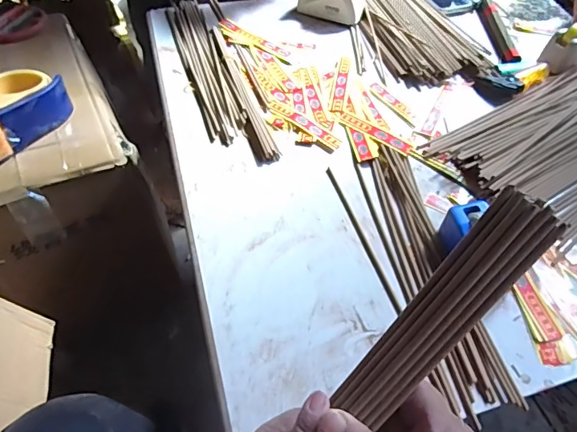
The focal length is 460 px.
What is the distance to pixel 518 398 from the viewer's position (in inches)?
16.58

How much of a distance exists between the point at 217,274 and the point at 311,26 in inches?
20.82

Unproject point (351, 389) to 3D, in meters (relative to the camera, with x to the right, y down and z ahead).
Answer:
(0.034, 0.092, 0.241)

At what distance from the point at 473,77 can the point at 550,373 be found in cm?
48.4

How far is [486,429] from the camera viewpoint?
2.688ft

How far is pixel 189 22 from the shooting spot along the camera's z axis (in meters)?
0.821

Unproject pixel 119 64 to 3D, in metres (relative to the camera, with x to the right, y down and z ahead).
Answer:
(-0.480, -0.436, 1.390)

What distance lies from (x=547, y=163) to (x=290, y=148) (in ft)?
1.153

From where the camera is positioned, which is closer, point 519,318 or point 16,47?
point 519,318

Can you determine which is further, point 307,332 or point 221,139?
point 221,139

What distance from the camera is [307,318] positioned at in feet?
1.589

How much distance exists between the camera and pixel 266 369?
45.3 cm

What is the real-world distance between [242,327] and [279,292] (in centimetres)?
5.6

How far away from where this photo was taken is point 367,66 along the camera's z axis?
2.466ft

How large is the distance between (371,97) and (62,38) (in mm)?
565

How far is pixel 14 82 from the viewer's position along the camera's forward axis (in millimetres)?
711

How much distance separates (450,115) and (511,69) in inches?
7.03

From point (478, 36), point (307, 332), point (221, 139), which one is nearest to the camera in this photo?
point (307, 332)

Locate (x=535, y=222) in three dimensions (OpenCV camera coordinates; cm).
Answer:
(11.9, 0.3, 21.1)

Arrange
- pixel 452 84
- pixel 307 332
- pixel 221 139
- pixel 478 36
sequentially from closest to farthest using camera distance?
pixel 307 332, pixel 221 139, pixel 452 84, pixel 478 36

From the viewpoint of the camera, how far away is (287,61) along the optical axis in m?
0.761

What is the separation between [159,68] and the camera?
751 millimetres

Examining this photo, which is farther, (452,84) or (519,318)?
(452,84)
